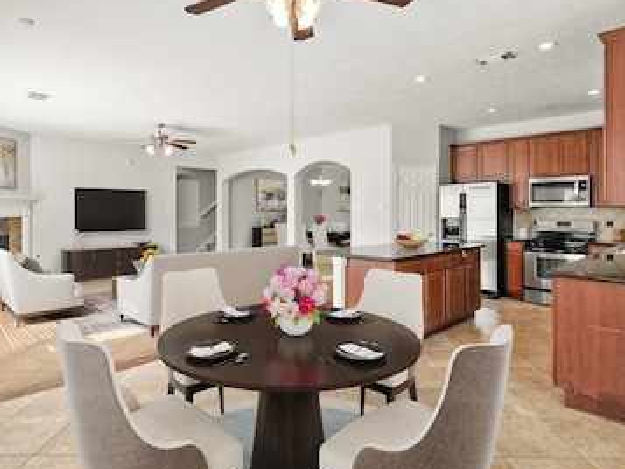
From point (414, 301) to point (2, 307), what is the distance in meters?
5.52

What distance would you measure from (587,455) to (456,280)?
2.59 meters

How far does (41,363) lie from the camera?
11.9 feet

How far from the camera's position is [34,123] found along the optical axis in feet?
21.2

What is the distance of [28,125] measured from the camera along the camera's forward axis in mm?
6598

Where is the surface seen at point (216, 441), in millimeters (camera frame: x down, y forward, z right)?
(722, 1560, -336)

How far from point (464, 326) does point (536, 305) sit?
159cm

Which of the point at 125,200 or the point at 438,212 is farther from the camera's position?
the point at 125,200

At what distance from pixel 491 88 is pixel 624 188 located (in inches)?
90.0

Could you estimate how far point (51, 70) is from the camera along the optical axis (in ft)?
13.2

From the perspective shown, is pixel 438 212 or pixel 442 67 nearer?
pixel 442 67

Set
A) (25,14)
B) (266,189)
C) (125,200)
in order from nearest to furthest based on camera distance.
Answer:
(25,14), (125,200), (266,189)

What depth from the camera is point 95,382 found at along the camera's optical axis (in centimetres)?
130

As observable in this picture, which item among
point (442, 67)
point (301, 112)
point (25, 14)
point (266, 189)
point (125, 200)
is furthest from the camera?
point (266, 189)

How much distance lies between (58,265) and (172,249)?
2.12 m

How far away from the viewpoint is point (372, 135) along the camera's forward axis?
22.7 ft

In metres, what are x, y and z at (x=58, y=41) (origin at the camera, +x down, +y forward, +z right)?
(-1.49, 3.32, -1.95)

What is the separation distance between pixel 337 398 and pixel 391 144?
4.53 metres

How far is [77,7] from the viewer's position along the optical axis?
9.12 ft

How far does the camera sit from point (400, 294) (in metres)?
2.57

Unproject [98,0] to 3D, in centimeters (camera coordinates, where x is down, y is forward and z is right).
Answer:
(-146, 269, -133)

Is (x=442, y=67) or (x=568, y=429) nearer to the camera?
(x=568, y=429)

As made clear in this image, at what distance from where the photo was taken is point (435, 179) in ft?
21.8
